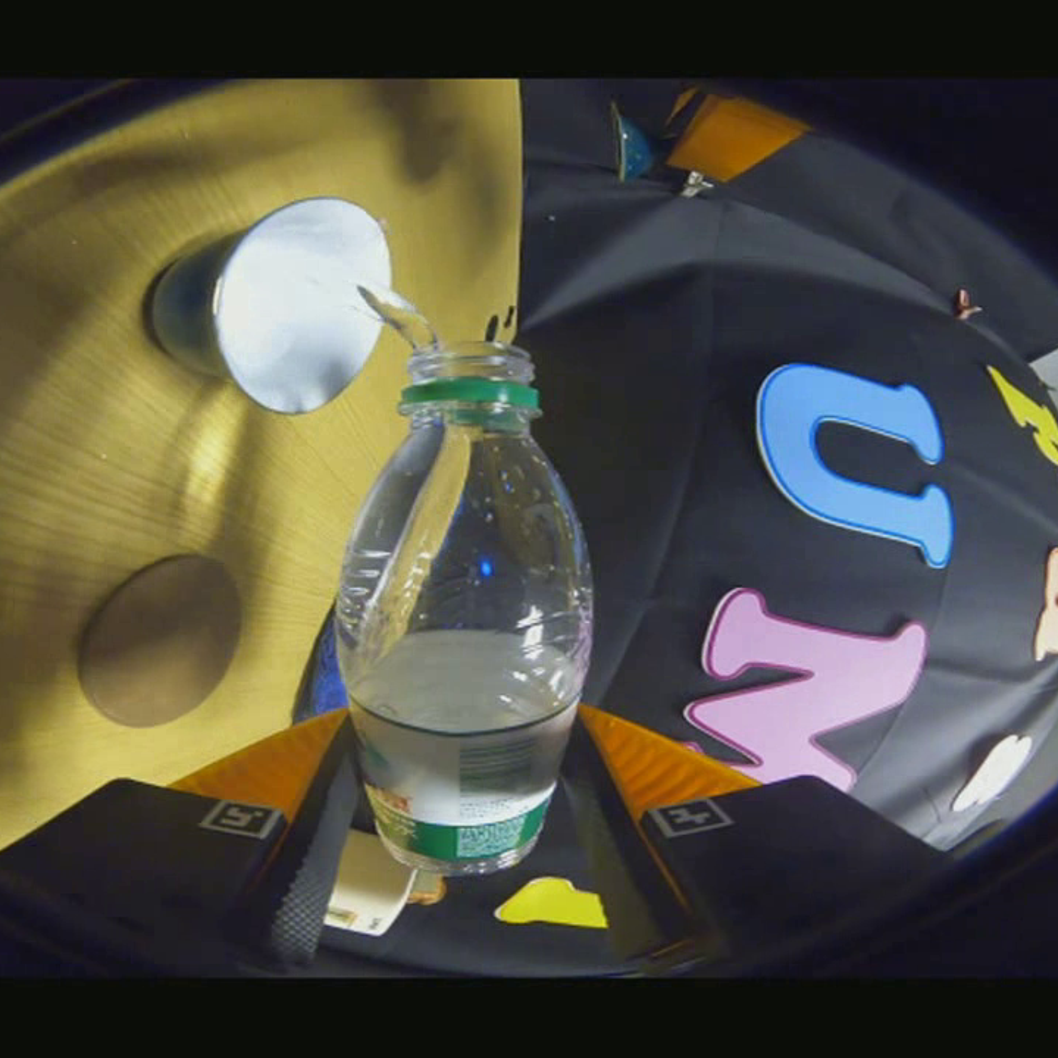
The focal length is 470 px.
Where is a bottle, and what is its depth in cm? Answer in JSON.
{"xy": [463, 600], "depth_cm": 9.8}
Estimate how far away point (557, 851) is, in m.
0.471
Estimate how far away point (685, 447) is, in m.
0.521
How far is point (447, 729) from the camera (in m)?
0.098
